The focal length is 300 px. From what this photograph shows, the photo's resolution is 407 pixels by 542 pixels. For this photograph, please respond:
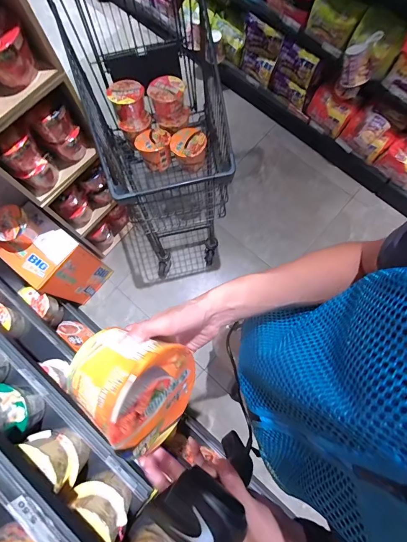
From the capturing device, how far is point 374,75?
1127mm

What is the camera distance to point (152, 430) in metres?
0.35

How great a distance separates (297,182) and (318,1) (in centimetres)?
71.8

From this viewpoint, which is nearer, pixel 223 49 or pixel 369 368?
pixel 369 368

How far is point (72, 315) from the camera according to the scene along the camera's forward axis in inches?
51.72

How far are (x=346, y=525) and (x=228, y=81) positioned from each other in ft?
6.19

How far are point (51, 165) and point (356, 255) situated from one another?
0.91 meters

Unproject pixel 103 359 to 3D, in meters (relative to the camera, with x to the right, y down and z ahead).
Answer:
(-0.114, 0.100, 0.344)

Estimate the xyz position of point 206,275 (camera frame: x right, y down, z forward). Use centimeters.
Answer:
(1.4, 2.4, 150.1)

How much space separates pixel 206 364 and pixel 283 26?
1.51 metres

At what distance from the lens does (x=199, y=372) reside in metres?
1.39

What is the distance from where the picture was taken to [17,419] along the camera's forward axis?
63.3 cm

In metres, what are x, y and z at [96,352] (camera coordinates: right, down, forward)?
(-0.125, 0.096, 0.355)

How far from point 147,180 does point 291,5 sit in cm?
90.4

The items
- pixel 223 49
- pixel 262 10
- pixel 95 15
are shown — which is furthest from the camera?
pixel 95 15

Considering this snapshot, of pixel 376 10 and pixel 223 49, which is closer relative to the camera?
pixel 376 10

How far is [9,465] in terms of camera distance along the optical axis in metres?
0.47

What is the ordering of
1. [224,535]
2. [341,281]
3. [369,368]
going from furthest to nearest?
1. [341,281]
2. [224,535]
3. [369,368]

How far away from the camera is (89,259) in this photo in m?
1.25

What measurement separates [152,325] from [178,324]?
0.03m

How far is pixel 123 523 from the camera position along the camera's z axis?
0.58m

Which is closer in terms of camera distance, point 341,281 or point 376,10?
point 341,281

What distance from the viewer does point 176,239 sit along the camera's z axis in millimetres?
1518
